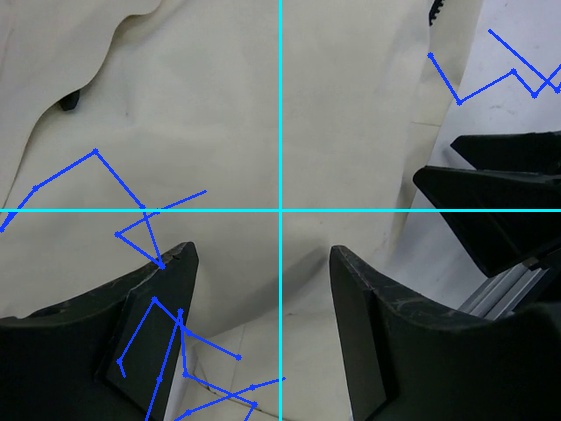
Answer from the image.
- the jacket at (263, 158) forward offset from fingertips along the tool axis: 4.9 centimetres.
